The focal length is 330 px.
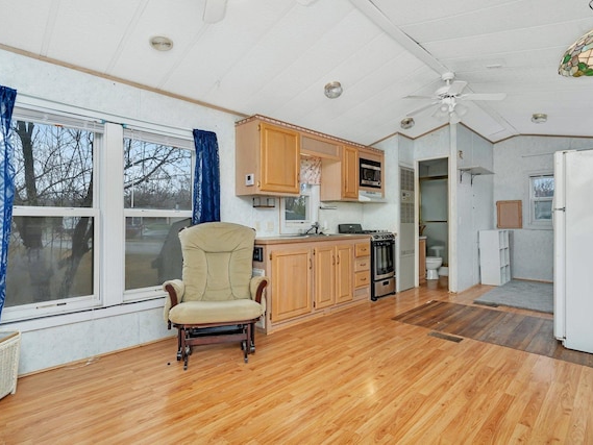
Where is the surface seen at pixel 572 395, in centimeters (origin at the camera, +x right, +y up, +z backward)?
(182, -114, -212)

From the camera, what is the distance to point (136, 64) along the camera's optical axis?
9.09 ft

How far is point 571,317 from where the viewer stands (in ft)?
9.33

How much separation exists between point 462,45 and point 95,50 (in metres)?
3.07

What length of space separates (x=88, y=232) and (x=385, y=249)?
12.3ft

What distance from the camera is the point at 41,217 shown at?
2.69 metres

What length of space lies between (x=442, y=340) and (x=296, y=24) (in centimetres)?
310

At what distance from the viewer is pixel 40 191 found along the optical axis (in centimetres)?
269

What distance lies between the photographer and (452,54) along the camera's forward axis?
3.16m

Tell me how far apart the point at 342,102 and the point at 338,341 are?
8.88 feet

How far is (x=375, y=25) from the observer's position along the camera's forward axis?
279cm

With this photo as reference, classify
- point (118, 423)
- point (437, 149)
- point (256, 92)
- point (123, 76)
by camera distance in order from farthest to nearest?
point (437, 149) → point (256, 92) → point (123, 76) → point (118, 423)

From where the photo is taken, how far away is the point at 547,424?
1.82 meters

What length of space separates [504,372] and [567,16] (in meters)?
2.65

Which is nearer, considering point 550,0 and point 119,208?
point 550,0

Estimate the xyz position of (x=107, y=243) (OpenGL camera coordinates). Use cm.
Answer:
(-164, -18, -294)

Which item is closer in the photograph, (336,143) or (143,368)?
(143,368)

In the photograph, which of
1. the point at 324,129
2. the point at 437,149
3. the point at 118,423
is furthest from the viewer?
the point at 437,149

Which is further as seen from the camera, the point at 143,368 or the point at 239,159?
the point at 239,159

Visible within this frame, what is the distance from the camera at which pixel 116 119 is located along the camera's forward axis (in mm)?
2947

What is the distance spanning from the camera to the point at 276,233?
4275 mm

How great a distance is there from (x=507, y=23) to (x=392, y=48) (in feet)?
3.12

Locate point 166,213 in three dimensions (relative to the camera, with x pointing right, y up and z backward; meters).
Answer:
(-1.30, 0.09, -3.35)
